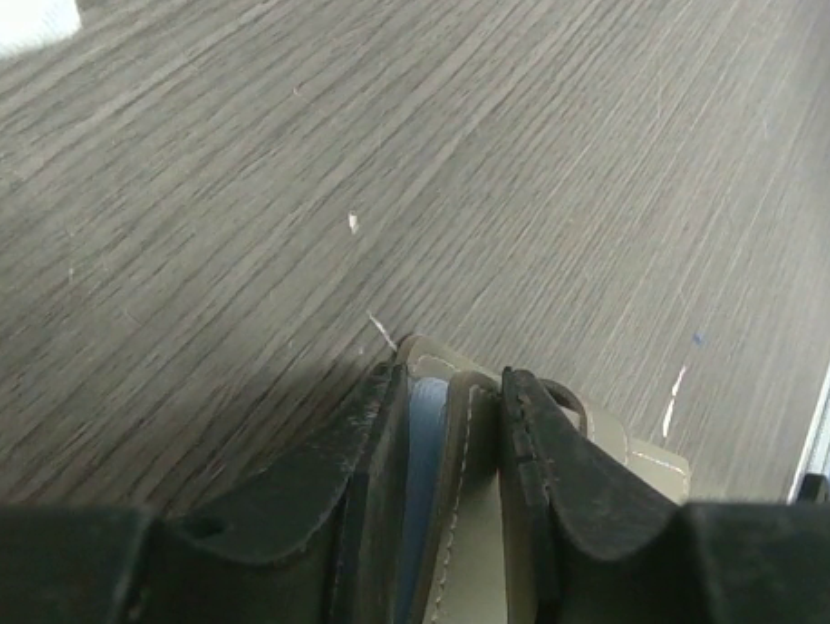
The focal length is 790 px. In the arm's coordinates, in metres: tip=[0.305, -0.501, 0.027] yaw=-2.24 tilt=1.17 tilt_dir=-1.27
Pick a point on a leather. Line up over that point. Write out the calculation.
Leather: at (473, 574)
Going straight down, the gripper lands at: (445, 382)
Error right in the picture ≈ 0.002 m
Error up in the picture ≈ -0.036 m
Picture right, in the arm's axes = (cos(yaw), sin(yaw)) = (cos(-2.24), sin(-2.24)) = (-0.620, -0.784)
Picture up, in the arm's axes = (-sin(yaw), cos(yaw)) = (0.784, -0.620)
Move = error right * picture right + error up * picture up = 0.002 * (-0.620, -0.784) + (-0.036) * (0.784, -0.620) = (-0.029, 0.021) m
Target = tip + move = (0.305, -0.501) + (-0.029, 0.021) = (0.276, -0.480) m
Length of the move = sqrt((-0.029)^2 + 0.021^2) = 0.036 m
Lined up already (within 0.02 m)? 0.036 >= 0.02, so no
